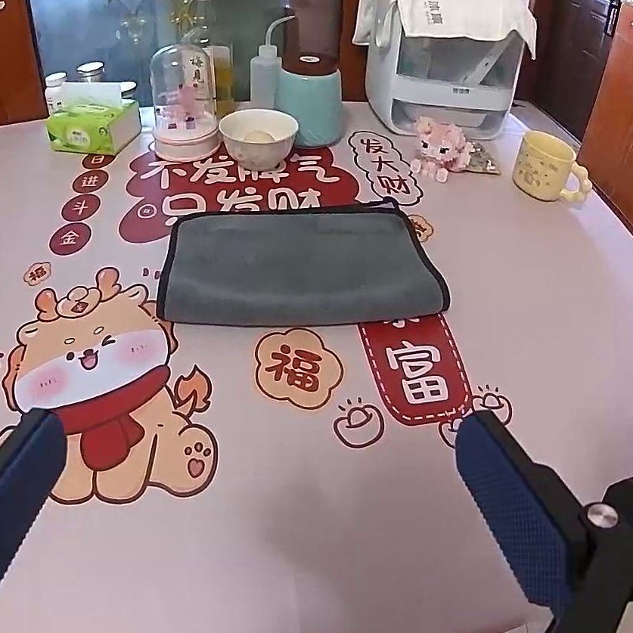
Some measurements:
(1) Straight-line distance, the teal canister at pixel x=309, y=102 to the worktop at pixel x=599, y=345?
Solution: 52.0 centimetres
(2) Tell me how far into the scene the worktop sits, measured from the camera.
Solution: 42.7 centimetres
(3) Quick one: depth of the teal canister?
Solution: 65.9 centimetres
(4) what length is the towel
Solution: 29.5 centimetres
(5) How far from the camera would you say the white bowl is?
Solution: 65.6 centimetres
(6) Length of the straight line joining the pink toy at pixel x=441, y=144 and the towel at pixel x=305, y=269?
Solution: 31.7 centimetres
(7) What's the as-the-crow-flies distance from the yellow mug at pixel x=548, y=165 to the tissue box at pixel x=93, y=125?
Solution: 70.2 centimetres
